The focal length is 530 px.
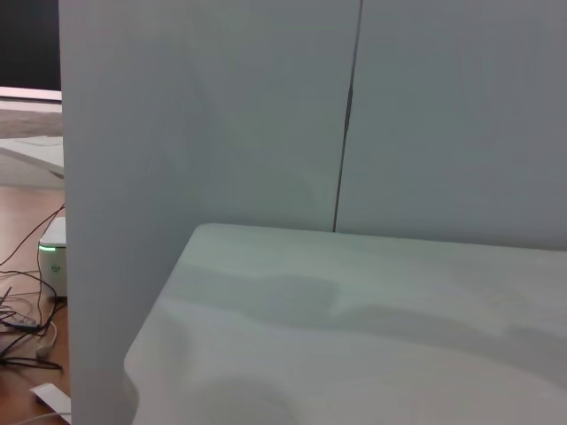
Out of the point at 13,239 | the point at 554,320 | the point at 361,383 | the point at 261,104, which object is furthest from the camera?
the point at 13,239

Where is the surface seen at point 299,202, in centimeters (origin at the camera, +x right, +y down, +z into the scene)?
(1.4, -1.6, 73.8)

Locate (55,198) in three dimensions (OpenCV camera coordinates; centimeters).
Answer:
(-130.5, -8.6, 301.4)

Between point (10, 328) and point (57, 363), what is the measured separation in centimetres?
27.0

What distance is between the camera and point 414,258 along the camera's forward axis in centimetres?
67.8

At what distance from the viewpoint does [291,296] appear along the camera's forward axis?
544 mm

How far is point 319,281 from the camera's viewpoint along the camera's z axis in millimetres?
587

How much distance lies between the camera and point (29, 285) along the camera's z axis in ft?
6.765

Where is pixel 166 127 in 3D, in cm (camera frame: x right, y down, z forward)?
(-16.2, -11.3, 70.5)

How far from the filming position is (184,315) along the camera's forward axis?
1.582ft

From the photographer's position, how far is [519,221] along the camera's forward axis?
0.746 metres

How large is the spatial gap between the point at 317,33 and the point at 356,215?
24.6 centimetres

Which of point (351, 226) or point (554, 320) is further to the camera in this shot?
point (351, 226)

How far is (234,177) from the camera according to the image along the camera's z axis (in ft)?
2.384

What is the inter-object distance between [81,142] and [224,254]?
0.257m

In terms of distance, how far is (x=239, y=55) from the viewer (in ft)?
2.223

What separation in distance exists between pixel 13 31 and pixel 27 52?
192mm

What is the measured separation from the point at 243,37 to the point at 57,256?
61.38 inches

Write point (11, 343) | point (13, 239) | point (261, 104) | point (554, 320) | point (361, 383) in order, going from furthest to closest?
point (13, 239)
point (11, 343)
point (261, 104)
point (554, 320)
point (361, 383)

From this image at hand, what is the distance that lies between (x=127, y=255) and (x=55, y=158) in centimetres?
44.4

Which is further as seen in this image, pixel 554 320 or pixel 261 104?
pixel 261 104

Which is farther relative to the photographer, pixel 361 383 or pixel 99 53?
pixel 99 53

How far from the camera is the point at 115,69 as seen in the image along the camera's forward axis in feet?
2.241
